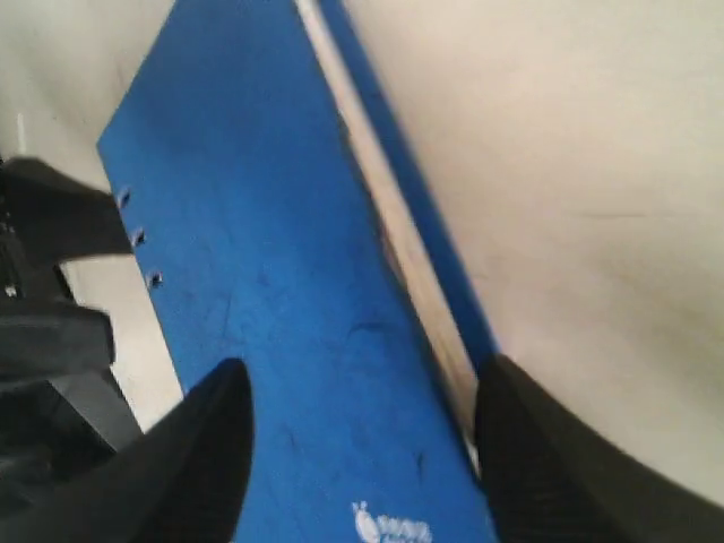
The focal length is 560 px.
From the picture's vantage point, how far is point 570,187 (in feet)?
0.352

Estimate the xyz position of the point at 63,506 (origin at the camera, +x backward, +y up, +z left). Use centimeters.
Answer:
(-6.7, -3.1, 3.6)

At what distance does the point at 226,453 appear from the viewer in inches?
3.35

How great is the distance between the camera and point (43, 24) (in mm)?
351

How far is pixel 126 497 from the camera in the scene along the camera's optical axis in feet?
0.229

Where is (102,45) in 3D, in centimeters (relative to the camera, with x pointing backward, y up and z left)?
(-28.3, 10.2, 13.0)

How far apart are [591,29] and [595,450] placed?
0.229 ft

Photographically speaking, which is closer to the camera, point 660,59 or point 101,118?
point 660,59

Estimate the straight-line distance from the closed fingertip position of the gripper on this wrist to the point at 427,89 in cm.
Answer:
7.3

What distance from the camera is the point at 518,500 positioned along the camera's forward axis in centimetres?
7.9

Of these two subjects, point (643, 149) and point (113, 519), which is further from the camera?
point (643, 149)

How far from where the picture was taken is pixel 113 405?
1.670ft

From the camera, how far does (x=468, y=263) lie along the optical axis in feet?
0.428

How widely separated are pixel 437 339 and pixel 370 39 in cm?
7.6

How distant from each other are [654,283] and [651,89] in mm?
33

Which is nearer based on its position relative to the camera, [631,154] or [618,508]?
[618,508]

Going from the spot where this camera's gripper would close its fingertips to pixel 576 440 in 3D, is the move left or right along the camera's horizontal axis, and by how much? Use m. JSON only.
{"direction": "right", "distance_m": 0.031}

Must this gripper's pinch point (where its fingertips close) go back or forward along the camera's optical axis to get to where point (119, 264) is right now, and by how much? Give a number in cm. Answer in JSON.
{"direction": "forward", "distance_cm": 22.0}

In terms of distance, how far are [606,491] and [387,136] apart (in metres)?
0.093

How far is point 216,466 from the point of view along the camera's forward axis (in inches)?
3.12

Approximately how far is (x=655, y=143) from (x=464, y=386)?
0.185 ft

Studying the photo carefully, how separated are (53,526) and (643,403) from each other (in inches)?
3.82

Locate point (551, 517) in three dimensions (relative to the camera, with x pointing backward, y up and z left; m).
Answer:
(-0.068, -0.032, -0.023)

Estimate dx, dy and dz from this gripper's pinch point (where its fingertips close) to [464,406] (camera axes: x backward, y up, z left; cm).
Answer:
(0.9, 0.2, -1.9)

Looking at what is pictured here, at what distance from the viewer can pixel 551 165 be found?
109mm

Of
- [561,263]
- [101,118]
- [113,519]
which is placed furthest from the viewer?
[101,118]

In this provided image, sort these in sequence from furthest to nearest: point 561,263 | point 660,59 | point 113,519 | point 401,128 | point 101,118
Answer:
point 101,118 → point 401,128 → point 561,263 → point 660,59 → point 113,519
